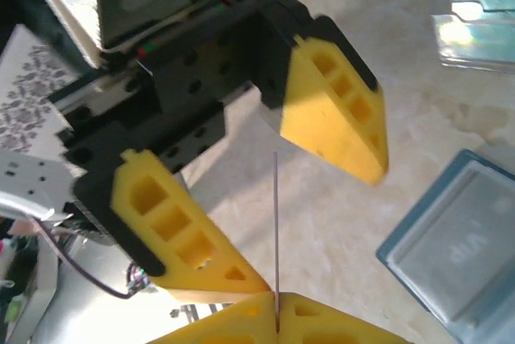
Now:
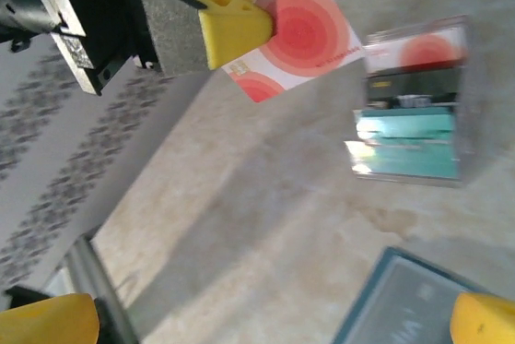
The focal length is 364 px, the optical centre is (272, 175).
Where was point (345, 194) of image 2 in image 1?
[423, 84]
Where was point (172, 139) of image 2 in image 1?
hidden
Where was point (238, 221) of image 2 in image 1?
hidden
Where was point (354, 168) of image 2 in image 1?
[439, 52]
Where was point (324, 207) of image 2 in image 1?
[395, 99]
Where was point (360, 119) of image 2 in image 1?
out of view
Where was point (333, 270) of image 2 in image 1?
[395, 170]
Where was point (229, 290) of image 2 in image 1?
[283, 180]
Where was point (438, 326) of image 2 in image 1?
[510, 245]
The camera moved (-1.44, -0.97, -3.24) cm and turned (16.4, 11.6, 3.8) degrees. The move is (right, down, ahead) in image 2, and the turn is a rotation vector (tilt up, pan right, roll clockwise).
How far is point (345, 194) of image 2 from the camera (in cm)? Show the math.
Same point in image 1: (423, 84)
Lens distortion: small
Corrected for the turn = (423, 84) rotated by (-16.4, -11.6, -3.8) degrees = (336, 186)
Disparity in x = 336 − 345 = -9 px, too small to triangulate
Depth by eye ≈ 37.5 cm
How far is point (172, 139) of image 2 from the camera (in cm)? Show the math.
Same point in image 1: hidden, so can't triangulate
Depth by eye ≈ 69.2 cm
